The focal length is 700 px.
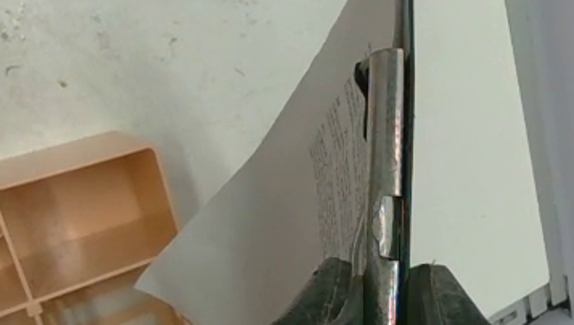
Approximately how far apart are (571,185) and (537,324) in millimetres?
156

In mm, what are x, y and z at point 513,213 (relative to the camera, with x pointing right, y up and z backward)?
(213, -47, -631)

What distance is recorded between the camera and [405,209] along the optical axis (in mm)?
142

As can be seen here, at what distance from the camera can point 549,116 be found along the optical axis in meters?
0.633

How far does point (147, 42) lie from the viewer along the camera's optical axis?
47.6cm

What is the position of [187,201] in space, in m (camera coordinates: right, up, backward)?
(-0.067, -0.028, -0.500)

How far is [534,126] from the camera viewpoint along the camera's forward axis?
0.628m

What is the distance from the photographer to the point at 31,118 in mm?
454

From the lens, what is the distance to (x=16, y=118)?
45.1 centimetres

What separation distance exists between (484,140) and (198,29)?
270 millimetres

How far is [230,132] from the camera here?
0.507m

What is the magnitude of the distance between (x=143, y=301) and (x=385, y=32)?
1.208 ft

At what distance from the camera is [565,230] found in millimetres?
665

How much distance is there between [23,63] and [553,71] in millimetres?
433

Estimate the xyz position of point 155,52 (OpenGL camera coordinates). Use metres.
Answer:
(-0.083, 0.071, -0.479)

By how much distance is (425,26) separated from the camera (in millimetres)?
563

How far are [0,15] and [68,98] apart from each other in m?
0.059

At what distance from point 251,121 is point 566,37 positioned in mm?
291
